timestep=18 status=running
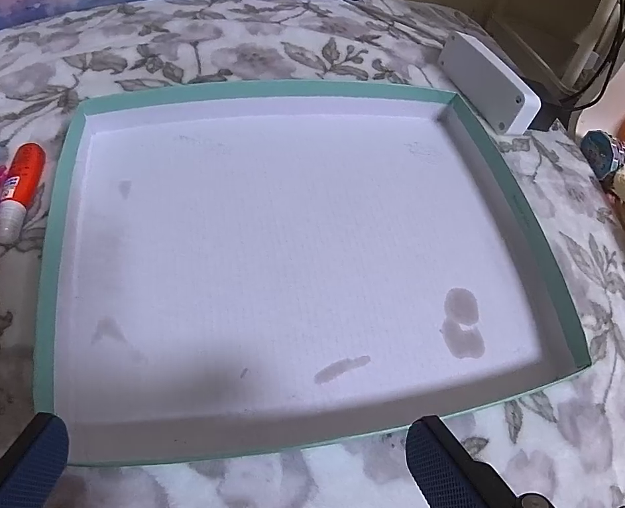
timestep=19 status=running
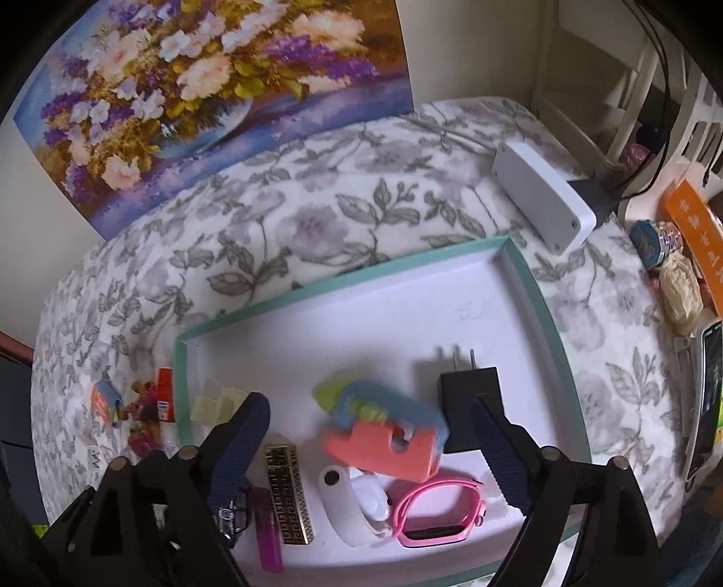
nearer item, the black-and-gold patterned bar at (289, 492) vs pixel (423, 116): black-and-gold patterned bar at (289, 492)
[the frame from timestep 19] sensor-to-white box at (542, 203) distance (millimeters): 192
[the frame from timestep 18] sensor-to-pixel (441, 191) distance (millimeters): 280
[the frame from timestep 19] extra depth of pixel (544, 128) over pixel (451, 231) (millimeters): 39
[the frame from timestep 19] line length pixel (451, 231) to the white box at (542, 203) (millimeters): 90
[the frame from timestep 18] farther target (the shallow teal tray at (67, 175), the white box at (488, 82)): white box
